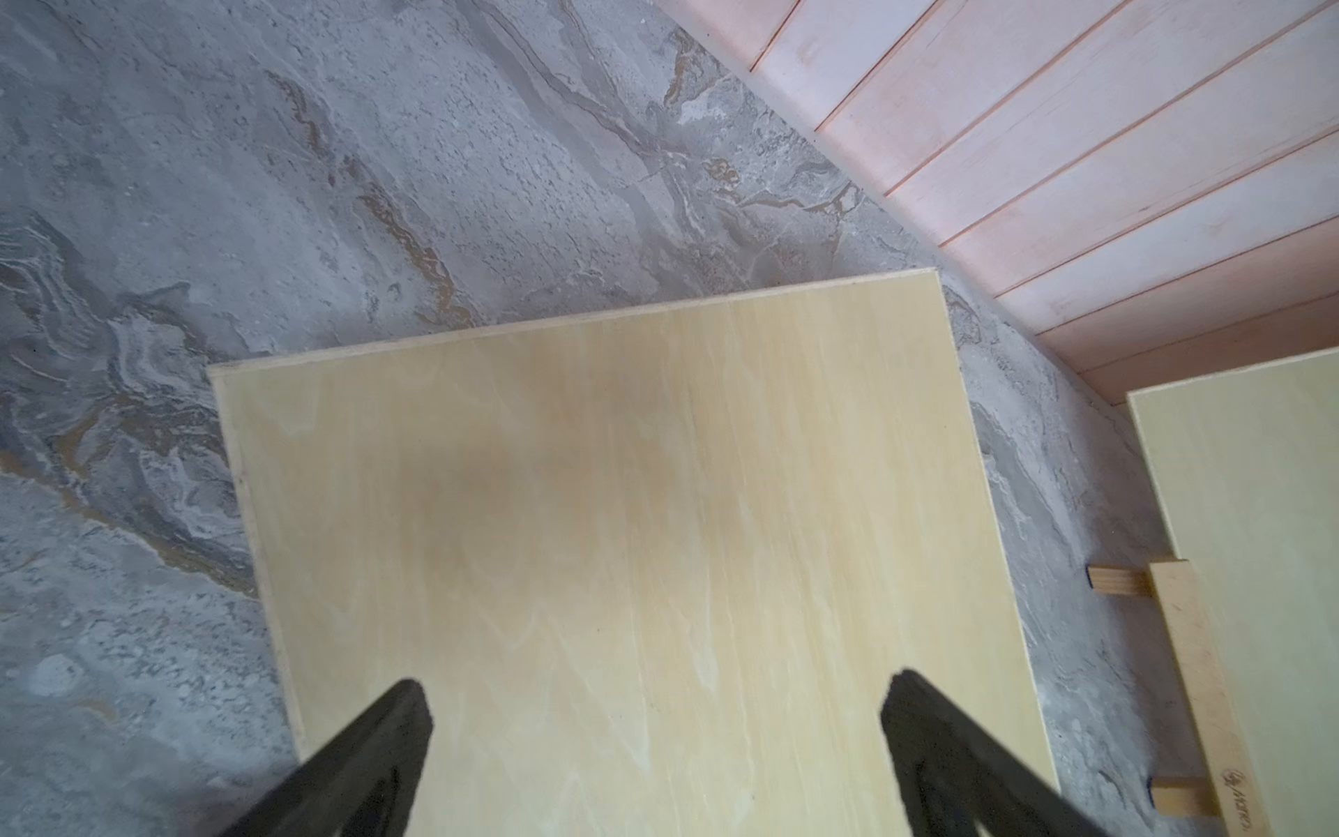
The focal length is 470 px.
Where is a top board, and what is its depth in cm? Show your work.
Pixel: (648, 524)
Edges: (273, 640), (998, 538)
Span in the image = √((998 − 273)² + (640 − 538)²) = 732 px
Actual span ≈ 29.9 cm
Depth = focal length × actual span / span in the image = 470 × 29.9 / 732 = 19.2 cm
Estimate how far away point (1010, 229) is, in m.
0.355
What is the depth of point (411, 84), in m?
0.207
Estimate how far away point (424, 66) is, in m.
0.211
